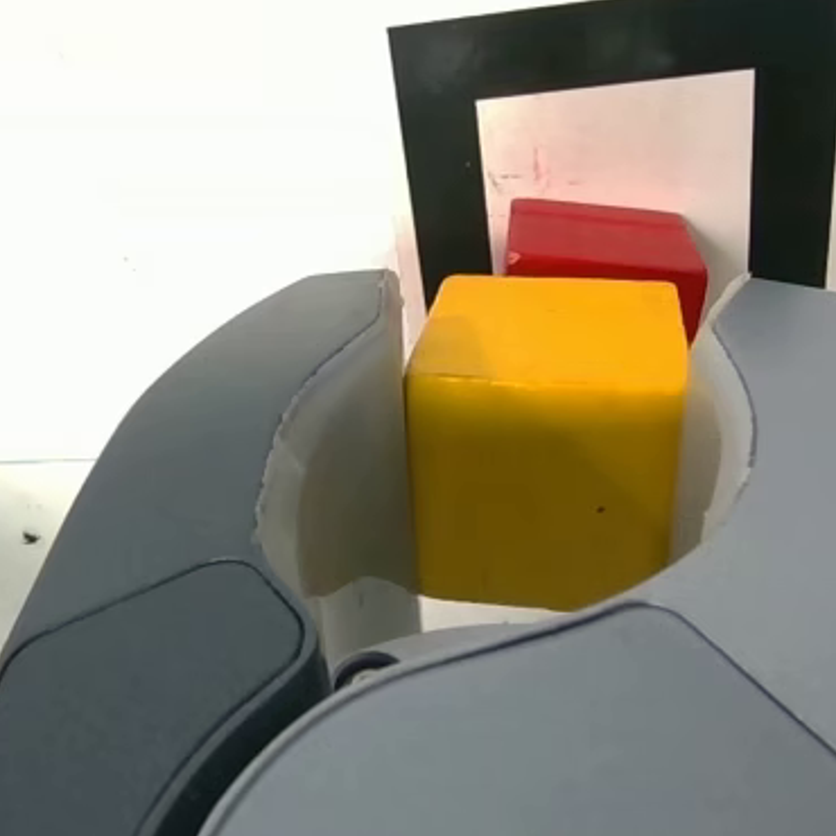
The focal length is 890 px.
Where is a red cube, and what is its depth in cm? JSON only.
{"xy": [604, 238], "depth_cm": 18.9}
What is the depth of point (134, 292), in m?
0.24
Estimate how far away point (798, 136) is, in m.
0.20
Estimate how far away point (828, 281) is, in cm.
21.1
